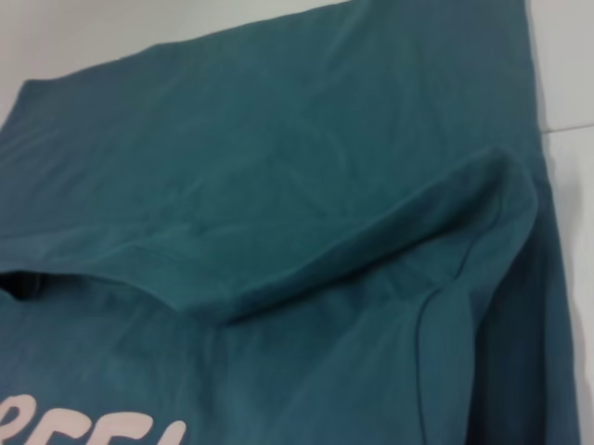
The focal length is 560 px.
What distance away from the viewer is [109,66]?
62.4 centimetres

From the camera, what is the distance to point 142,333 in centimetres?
33.6

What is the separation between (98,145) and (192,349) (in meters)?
0.272

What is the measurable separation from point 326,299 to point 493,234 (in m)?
0.093

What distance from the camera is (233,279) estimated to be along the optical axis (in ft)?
1.093

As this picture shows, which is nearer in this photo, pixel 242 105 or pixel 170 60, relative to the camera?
pixel 242 105

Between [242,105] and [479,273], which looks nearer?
[479,273]

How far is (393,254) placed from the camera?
0.306 meters

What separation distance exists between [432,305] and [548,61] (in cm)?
19.8

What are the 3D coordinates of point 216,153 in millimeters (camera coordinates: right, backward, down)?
(-66, -434, -55)

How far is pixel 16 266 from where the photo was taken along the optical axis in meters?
0.424

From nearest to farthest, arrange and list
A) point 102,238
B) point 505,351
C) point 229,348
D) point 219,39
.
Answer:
1. point 505,351
2. point 229,348
3. point 102,238
4. point 219,39

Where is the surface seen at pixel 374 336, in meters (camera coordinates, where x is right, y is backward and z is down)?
(0.035, -0.274, 0.055)

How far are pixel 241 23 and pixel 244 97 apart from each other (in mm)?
140

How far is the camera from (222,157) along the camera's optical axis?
1.404ft

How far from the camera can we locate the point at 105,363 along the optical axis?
0.329 meters

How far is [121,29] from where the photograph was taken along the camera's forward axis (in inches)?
26.94

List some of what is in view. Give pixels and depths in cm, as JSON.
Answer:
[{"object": "shirt", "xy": [278, 186], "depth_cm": 38.0}]
